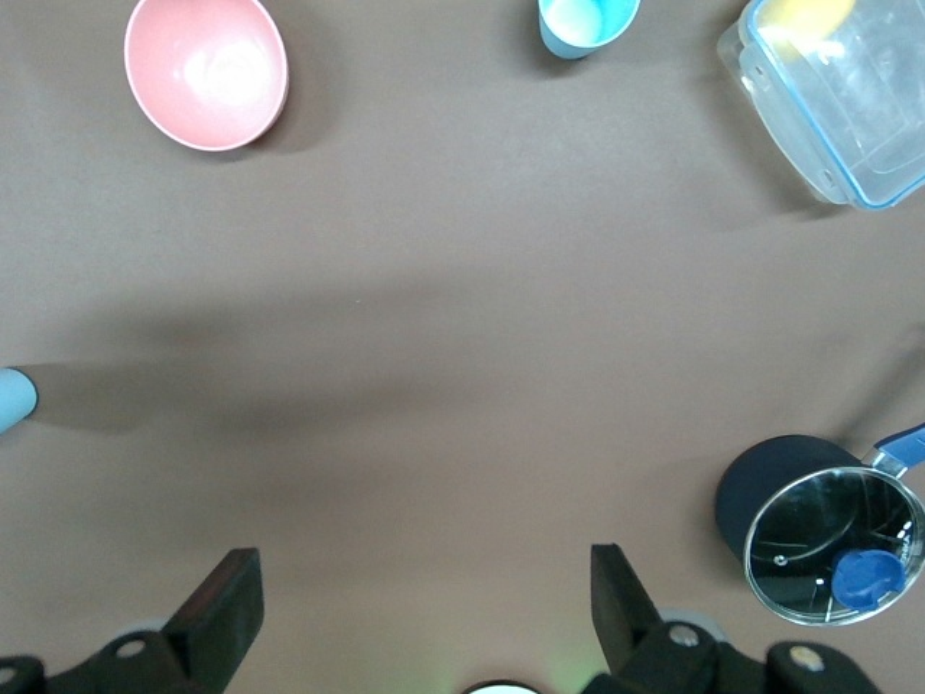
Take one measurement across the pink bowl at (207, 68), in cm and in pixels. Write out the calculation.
Physical size ≈ 13.2 cm
Opposite edges: (127, 75), (286, 75)
Size in pixels = 286 - 127 = 159 px
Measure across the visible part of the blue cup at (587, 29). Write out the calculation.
Physical size ≈ 6.7 cm
Opposite edges: (541, 29), (625, 29)
Size in pixels = 625 - 541 = 84 px
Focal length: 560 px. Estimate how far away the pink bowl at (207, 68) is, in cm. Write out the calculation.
Depth = focal length × physical size / size in pixels = 560 × 13.2 / 159 = 46.5 cm
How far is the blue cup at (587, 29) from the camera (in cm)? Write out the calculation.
Depth = focal length × physical size / size in pixels = 560 × 6.7 / 84 = 44.7 cm
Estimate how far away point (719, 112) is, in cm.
51.0
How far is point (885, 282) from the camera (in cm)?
54.5
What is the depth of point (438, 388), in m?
0.587
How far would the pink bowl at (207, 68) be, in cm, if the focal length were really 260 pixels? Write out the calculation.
Depth = focal length × physical size / size in pixels = 260 × 13.2 / 159 = 21.6 cm
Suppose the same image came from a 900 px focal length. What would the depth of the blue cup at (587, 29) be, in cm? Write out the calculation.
Depth = focal length × physical size / size in pixels = 900 × 6.7 / 84 = 71.8 cm
